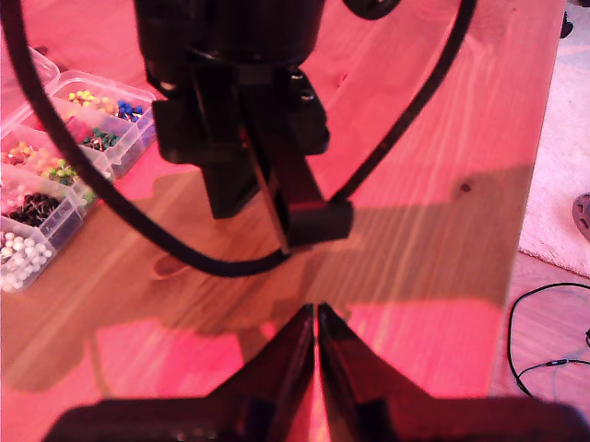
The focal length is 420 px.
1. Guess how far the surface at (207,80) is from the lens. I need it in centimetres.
12.6 centimetres
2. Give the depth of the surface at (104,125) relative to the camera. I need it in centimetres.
23.0 centimetres
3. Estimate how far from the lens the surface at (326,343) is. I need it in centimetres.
10.5 centimetres
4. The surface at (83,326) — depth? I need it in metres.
0.179 metres
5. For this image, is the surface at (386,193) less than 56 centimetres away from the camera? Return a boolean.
true
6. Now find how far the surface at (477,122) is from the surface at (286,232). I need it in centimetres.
22.3 centimetres
